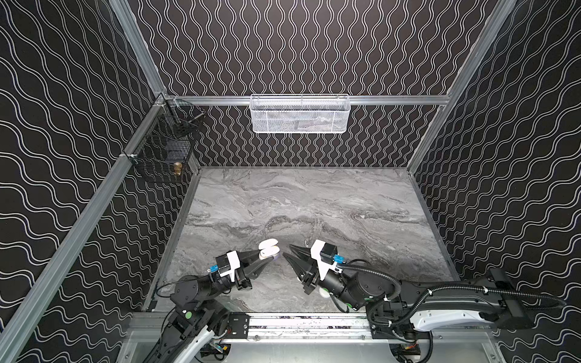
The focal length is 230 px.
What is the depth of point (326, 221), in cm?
102.0
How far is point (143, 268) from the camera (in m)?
0.84
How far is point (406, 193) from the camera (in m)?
1.12
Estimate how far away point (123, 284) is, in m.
0.74
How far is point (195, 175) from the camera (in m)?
1.27
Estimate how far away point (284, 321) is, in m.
0.78
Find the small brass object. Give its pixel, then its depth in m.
(178, 165), 0.834 m
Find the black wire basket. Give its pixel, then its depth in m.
(169, 135), 1.018 m
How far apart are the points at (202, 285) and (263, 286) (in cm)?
39.6
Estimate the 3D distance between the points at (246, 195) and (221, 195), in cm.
12.3
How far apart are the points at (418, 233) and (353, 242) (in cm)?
29.3
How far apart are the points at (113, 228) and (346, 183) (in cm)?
97.2
